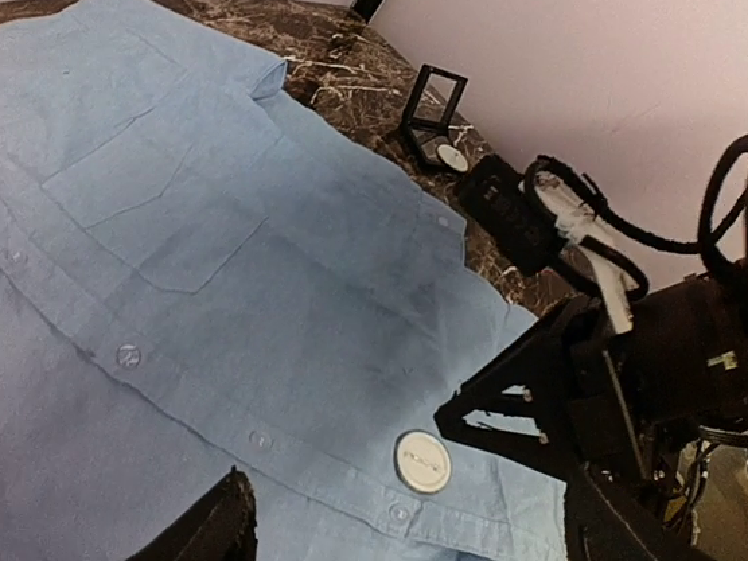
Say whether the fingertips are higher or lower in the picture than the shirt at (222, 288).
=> lower
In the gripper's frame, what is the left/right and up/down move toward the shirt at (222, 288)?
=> 11.4 centimeters left / 4.3 centimeters down
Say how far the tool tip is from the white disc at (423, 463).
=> 19.5 centimeters
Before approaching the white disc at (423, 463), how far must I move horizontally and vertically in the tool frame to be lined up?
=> 1.0 centimeters right / 14.5 centimeters down
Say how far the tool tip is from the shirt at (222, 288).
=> 21.2 centimeters
